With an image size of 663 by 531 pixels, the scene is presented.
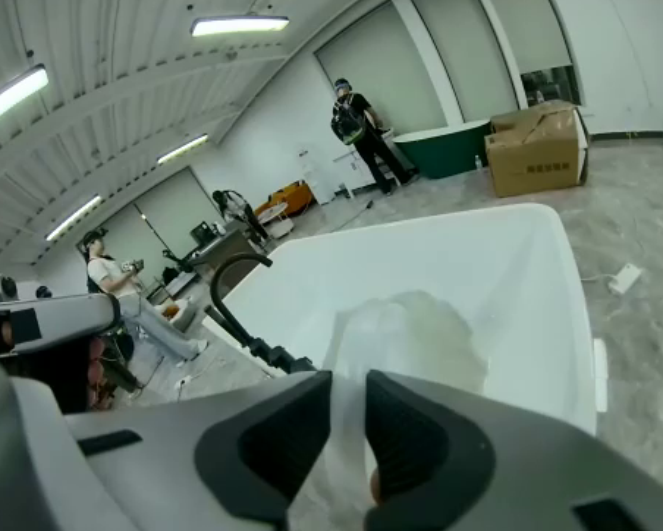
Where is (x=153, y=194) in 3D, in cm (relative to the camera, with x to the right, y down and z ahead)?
(-458.7, -179.1, 475.4)

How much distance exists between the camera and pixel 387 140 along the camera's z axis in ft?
9.355

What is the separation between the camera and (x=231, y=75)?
286.7 cm

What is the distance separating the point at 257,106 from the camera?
402.2 cm

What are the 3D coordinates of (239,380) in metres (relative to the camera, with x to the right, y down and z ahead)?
(-0.679, 0.837, 1.468)

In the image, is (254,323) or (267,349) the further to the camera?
(254,323)

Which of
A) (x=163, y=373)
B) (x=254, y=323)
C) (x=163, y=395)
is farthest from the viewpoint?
(x=163, y=373)

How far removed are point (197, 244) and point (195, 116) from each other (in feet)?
10.474

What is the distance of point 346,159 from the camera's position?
3.343 metres

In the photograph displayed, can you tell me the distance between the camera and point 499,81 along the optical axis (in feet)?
6.012

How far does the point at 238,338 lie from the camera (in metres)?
0.716

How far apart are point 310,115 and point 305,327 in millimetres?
3850

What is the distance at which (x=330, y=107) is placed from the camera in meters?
3.313

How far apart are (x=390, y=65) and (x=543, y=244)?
345.5 centimetres

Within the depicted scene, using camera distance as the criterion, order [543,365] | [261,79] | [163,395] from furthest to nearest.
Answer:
[261,79] → [163,395] → [543,365]

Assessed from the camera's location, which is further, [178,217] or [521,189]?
[178,217]

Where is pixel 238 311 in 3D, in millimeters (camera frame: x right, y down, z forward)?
(-543, 267, 1234)

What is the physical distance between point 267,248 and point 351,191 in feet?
5.902

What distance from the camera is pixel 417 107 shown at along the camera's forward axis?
2687mm

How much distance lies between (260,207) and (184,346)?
163.72 inches

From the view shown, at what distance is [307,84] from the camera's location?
10.576ft

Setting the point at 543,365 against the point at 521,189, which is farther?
the point at 521,189

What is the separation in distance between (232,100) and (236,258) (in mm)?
5024
